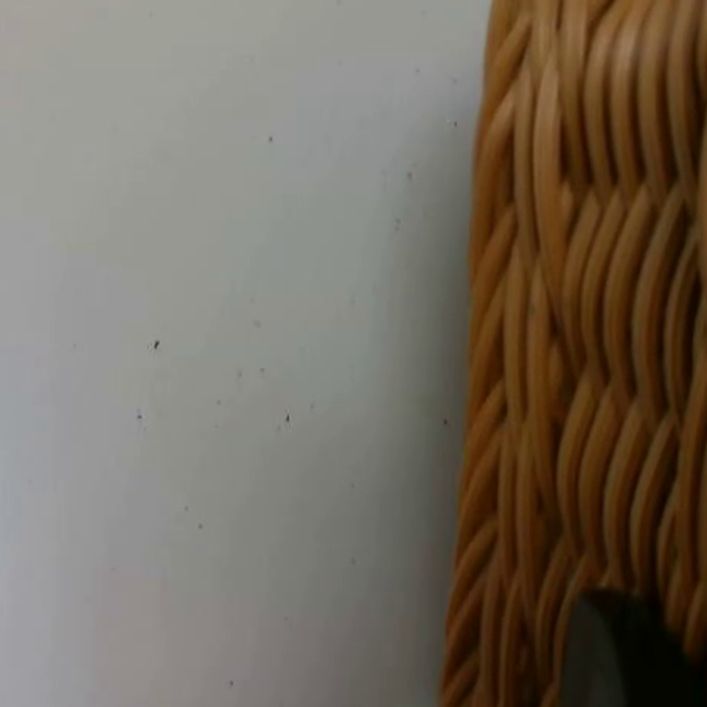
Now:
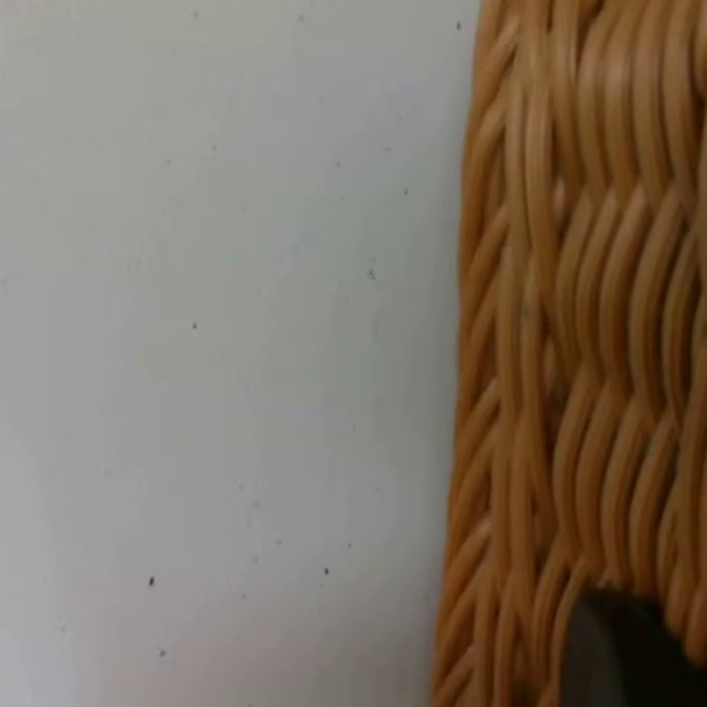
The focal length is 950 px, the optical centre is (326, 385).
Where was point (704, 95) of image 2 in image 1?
moved
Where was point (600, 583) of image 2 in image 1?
moved
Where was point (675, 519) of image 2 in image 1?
moved
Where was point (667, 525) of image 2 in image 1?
moved
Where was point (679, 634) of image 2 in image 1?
on the gripper
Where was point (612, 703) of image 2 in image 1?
on the gripper
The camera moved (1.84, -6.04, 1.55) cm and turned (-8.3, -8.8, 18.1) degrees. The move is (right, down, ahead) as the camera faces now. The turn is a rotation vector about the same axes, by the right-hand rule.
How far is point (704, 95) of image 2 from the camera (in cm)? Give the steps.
Match in image 1: it moved, so can't triangulate
Depth by eye ≈ 10.7 cm
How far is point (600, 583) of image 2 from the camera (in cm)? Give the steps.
Match in image 1: it moved, so can't triangulate
Depth by eye ≈ 12.9 cm
